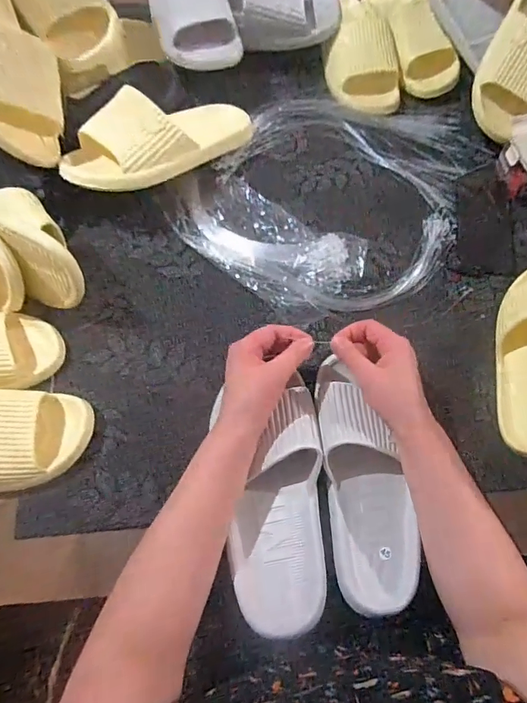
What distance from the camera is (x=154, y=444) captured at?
50.3cm

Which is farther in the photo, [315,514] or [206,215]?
[206,215]

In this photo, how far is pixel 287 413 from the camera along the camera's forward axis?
0.451 meters

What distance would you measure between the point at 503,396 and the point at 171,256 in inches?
17.72

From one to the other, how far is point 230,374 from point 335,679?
26.9 cm

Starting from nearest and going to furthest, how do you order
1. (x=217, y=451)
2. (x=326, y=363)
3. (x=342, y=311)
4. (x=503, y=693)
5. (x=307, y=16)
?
(x=503, y=693) → (x=217, y=451) → (x=326, y=363) → (x=342, y=311) → (x=307, y=16)

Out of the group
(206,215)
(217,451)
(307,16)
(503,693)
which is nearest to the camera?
(503,693)

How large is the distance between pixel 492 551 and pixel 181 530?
28.1cm

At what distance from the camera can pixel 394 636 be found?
36.0cm

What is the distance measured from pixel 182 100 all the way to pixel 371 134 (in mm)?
282

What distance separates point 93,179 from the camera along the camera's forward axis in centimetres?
60.1

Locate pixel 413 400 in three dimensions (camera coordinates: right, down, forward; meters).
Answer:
(0.148, 0.051, 0.408)

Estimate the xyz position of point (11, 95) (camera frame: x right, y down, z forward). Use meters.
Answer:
(-0.262, -0.264, 0.560)

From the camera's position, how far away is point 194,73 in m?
0.739

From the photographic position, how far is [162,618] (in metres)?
0.337

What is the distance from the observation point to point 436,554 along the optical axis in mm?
388

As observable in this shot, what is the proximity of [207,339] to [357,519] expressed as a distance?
28.1cm

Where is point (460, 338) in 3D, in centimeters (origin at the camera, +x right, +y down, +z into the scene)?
(25.7, -1.3, 54.5)

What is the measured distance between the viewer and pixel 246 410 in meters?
0.425

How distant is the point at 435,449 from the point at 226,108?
1.852 feet

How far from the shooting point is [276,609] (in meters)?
0.387

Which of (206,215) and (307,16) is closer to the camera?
(206,215)

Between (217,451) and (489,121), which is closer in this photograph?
(217,451)
